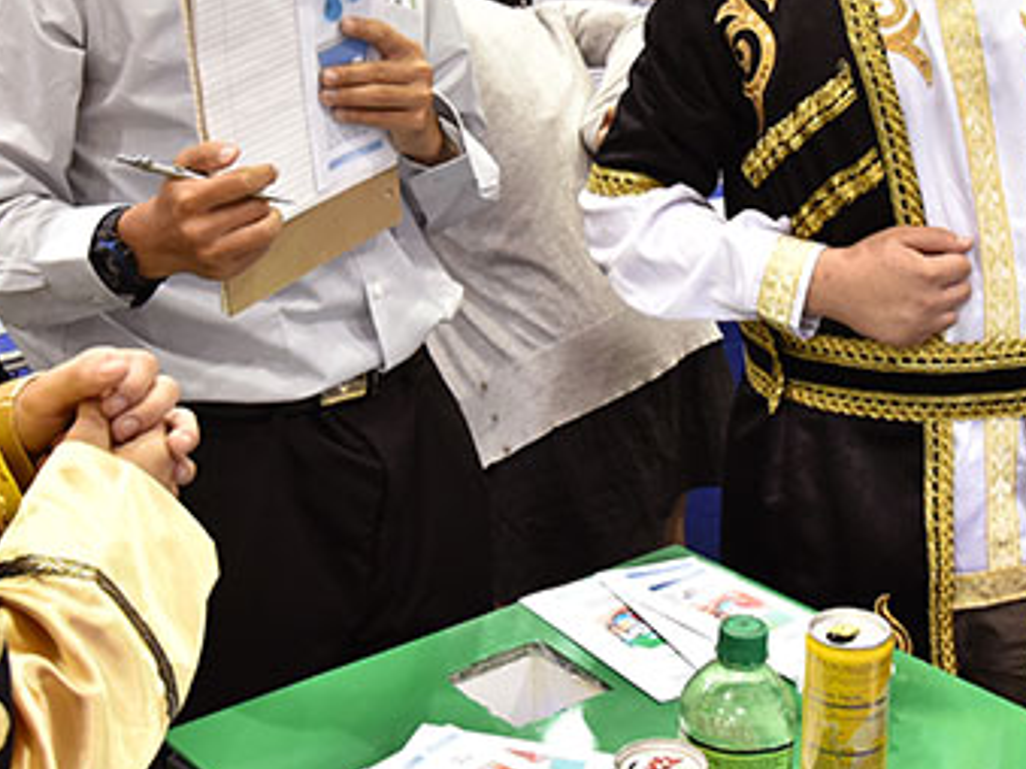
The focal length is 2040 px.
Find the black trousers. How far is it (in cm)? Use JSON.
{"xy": [334, 531], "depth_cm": 171.5}
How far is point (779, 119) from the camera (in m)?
1.70
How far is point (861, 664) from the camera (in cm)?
126.0
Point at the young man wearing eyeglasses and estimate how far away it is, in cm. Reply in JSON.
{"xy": [957, 192], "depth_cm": 167.6}
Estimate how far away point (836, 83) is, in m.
1.67
